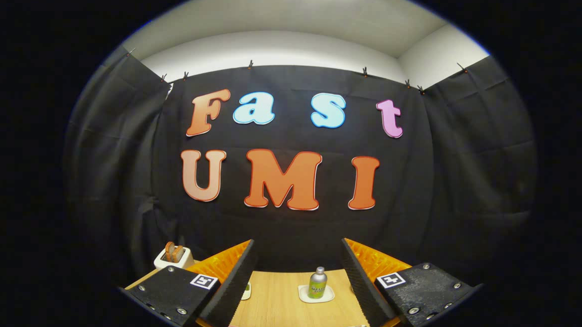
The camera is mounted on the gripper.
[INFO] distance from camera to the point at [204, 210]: 77 centimeters
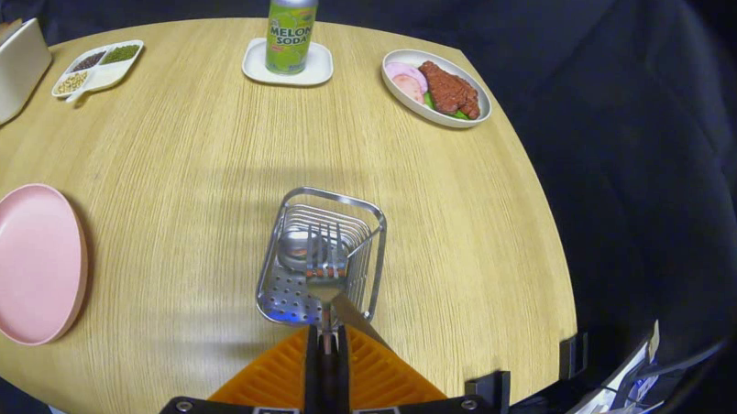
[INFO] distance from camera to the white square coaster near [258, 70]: 39 centimeters
